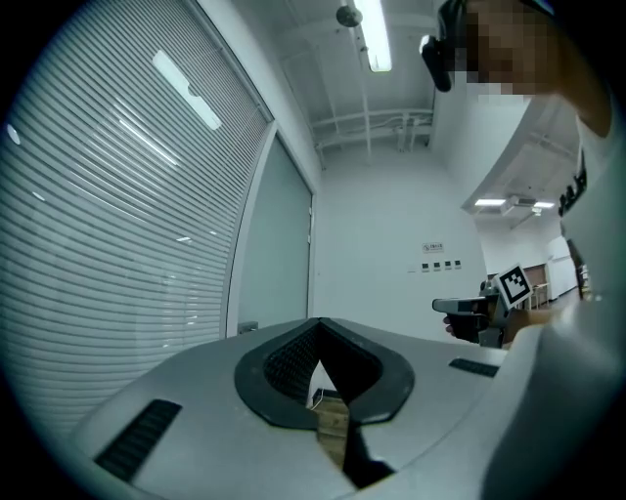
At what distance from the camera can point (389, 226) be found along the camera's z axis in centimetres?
152.4

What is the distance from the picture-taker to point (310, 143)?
164.0cm

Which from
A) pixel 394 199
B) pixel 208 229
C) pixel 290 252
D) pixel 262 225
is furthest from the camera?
pixel 394 199

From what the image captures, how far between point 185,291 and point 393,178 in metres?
2.235

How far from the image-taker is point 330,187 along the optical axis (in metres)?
1.941

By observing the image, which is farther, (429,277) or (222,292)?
(429,277)

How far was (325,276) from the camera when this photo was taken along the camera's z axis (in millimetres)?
1562

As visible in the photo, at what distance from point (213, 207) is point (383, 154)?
7.695ft

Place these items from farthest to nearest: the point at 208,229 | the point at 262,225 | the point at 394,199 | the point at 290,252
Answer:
the point at 394,199 > the point at 290,252 > the point at 262,225 > the point at 208,229

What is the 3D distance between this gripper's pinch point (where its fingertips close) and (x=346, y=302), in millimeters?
1428

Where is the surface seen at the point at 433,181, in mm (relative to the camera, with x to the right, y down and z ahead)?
(1556, -878, 1510)

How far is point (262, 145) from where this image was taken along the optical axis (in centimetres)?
74.9

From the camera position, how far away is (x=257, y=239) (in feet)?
2.536

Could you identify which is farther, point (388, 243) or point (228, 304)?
point (388, 243)

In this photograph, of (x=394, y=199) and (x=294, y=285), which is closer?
(x=294, y=285)

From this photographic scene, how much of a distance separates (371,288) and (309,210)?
1043 millimetres

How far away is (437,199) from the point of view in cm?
143.0

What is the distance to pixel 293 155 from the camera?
1178 mm

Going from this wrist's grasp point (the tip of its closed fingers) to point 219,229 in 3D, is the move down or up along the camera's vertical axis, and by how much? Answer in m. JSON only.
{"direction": "up", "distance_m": 0.128}

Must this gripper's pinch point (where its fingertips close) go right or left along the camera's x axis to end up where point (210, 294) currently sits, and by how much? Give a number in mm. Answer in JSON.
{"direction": "left", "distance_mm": 370}

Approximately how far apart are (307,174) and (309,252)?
2.702 feet

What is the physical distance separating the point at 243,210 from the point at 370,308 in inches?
53.19

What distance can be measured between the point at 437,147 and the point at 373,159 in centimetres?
105.0

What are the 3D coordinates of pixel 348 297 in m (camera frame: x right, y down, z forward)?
(0.349, 0.493, 1.423)

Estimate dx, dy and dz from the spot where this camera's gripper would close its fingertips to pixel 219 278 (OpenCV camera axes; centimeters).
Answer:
(-35.9, 6.0, 38.0)

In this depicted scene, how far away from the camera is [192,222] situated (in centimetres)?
39.5

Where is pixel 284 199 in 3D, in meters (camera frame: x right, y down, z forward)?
(-0.226, -0.371, 1.075)
